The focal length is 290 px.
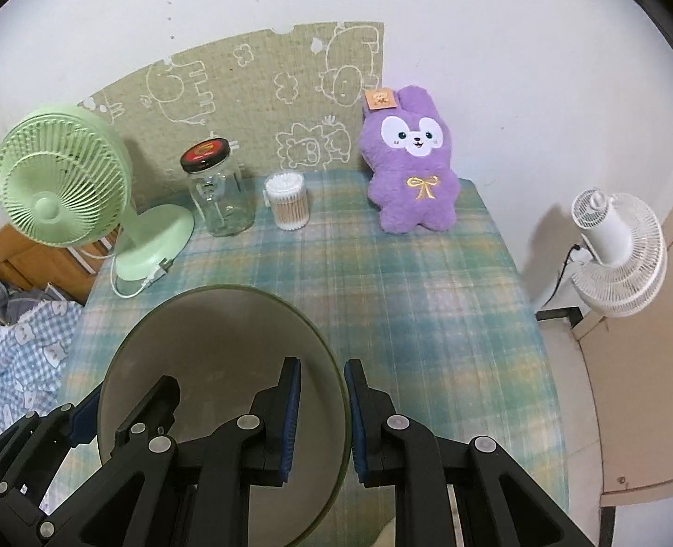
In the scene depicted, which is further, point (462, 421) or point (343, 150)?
point (343, 150)

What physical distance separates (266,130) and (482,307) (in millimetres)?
415

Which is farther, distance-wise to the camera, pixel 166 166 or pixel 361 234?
pixel 166 166

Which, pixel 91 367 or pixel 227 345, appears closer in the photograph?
pixel 227 345

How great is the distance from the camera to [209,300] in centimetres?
12.8

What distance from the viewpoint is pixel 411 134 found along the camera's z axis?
345 millimetres

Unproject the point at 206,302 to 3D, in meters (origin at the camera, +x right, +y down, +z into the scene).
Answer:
(-0.062, 0.014, 0.128)

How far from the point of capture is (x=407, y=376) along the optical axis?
0.283 meters

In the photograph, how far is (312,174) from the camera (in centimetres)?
48.6

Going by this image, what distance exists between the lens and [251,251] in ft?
1.312

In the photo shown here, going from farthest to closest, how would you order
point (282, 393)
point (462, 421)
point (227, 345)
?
point (462, 421) → point (227, 345) → point (282, 393)

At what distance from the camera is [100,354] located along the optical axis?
0.998 ft

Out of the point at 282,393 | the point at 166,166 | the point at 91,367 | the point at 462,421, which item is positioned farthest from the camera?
the point at 166,166

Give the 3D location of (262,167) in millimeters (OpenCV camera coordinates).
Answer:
(-130, -192, 479)

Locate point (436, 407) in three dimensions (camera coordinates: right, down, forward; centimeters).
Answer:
(10.5, 13.5, 25.9)

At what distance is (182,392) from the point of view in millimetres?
130

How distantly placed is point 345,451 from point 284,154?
47.2 centimetres

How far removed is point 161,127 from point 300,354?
483 millimetres

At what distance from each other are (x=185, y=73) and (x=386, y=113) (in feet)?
1.015

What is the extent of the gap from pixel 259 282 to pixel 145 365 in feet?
0.820

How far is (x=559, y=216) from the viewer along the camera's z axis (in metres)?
0.567

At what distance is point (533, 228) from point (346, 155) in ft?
1.684

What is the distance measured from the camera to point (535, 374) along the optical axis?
26.6 centimetres
